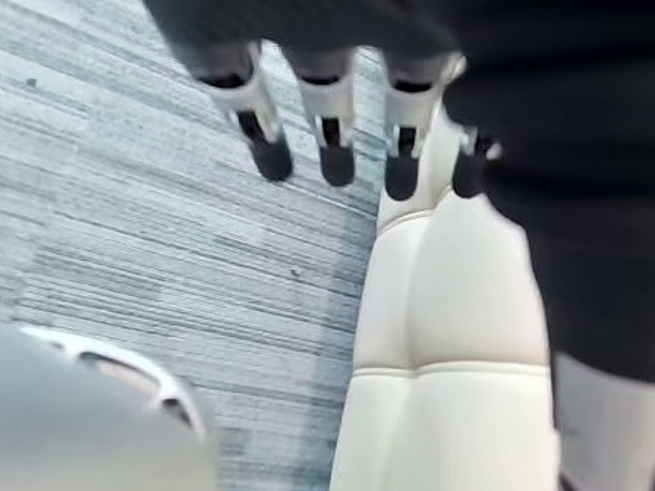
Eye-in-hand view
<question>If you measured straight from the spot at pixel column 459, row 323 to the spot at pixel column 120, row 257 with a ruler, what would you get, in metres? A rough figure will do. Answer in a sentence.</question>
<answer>I get 0.41 m.</answer>
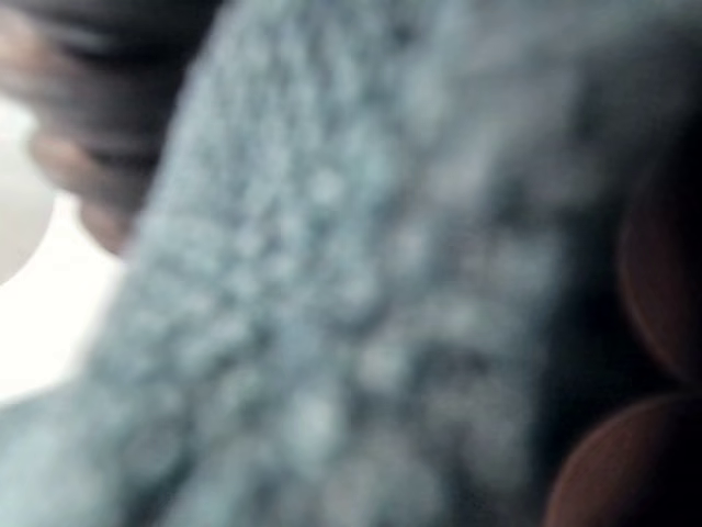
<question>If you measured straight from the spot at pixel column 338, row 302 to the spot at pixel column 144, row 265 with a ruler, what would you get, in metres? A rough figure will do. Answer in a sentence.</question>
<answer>I get 0.05 m.</answer>
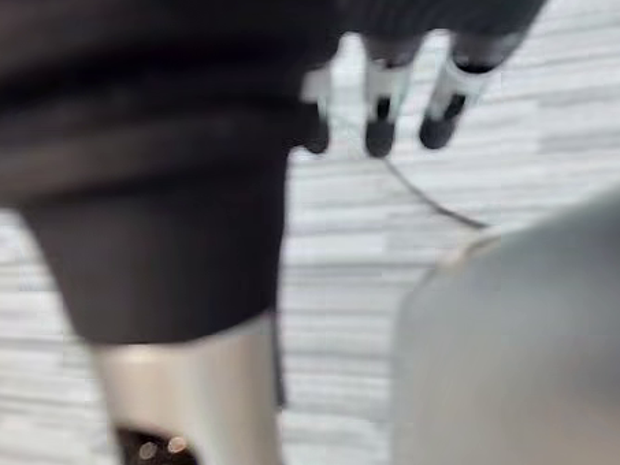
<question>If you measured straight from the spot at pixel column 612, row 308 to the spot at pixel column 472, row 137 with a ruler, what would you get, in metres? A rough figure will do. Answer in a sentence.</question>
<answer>I get 0.48 m.</answer>
